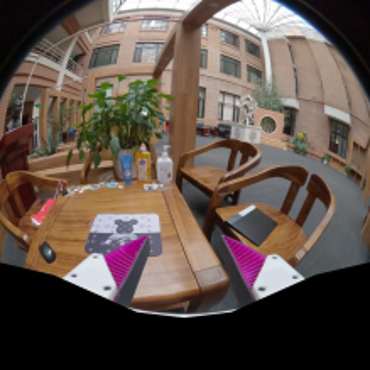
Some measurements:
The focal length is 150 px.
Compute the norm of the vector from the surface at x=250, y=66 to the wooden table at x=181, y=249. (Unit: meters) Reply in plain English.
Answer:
Somewhere around 9.77 m.
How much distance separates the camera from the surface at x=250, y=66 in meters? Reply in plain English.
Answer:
It's 5.81 m away.
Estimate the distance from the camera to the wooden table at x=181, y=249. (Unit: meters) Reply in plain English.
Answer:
I'd estimate 0.41 m.
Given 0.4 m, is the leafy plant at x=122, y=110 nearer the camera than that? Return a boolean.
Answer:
false
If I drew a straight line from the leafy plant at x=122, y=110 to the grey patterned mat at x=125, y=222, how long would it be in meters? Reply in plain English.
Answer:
Just about 0.94 m.
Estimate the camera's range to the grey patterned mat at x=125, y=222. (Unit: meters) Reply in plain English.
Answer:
I'd estimate 0.50 m.
